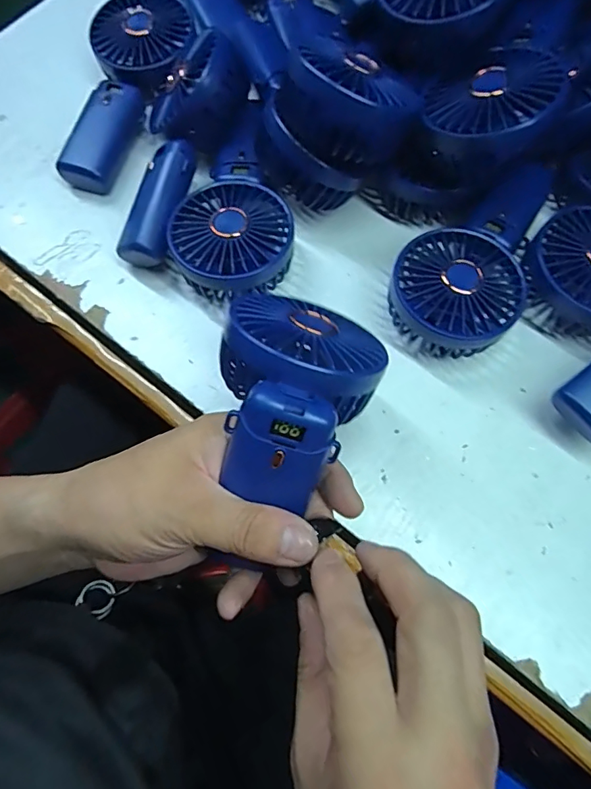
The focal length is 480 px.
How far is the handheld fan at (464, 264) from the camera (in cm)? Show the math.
Edges: (387, 300), (549, 189)
Actual size ≈ 14.1 cm
Apparent size = √((549 − 387)² + (300 − 189)²) = 196 px
Depth = focal length × actual size ÷ apparent size = 480 × 14.1 ÷ 196 = 34.5 cm
